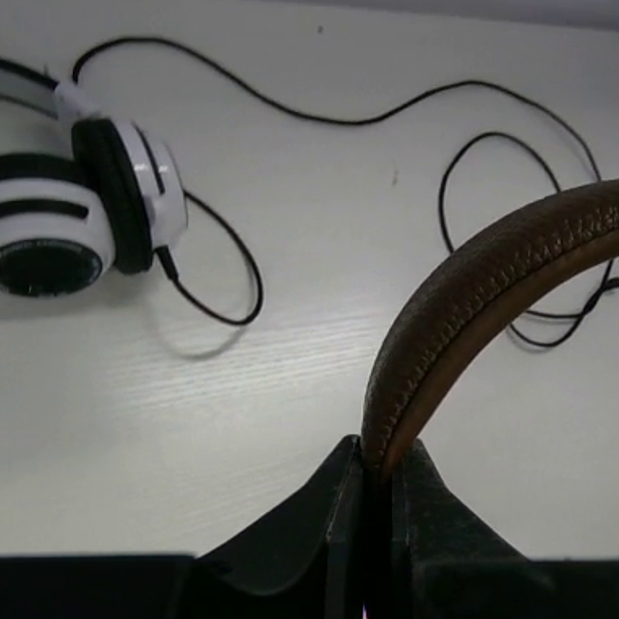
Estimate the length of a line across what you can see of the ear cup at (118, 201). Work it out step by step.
Physical span ≈ 9.8 cm
Edge pixels: (88, 120), (144, 272)
Span in the image = sqrt((144 - 88)^2 + (272 - 120)^2) = 162 px
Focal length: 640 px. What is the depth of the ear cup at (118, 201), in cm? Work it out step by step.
Depth = focal length * physical span / span in the image = 640 * 9.8 / 162 = 38.7 cm
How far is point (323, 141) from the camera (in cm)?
56.8
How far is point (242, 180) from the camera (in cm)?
52.3
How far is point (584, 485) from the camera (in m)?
0.602
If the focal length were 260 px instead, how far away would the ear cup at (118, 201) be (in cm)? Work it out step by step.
Depth = focal length * physical span / span in the image = 260 * 9.8 / 162 = 15.7 cm
